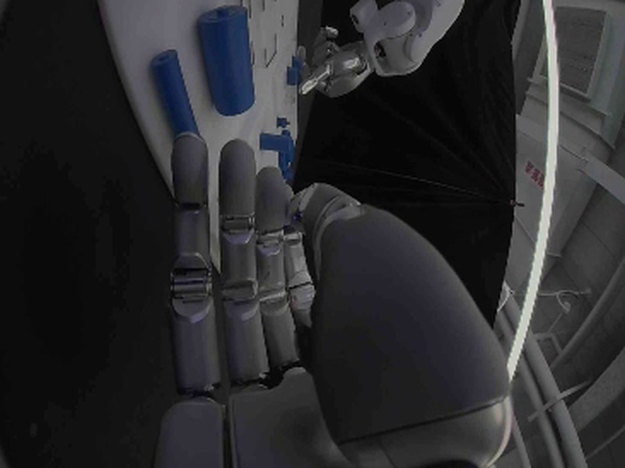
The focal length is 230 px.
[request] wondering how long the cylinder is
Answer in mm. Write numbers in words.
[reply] Sixty-two millimetres.
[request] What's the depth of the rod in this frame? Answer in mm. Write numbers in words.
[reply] Eighty-six millimetres.
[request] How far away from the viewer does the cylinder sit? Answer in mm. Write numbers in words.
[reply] One hundred twenty-four millimetres.
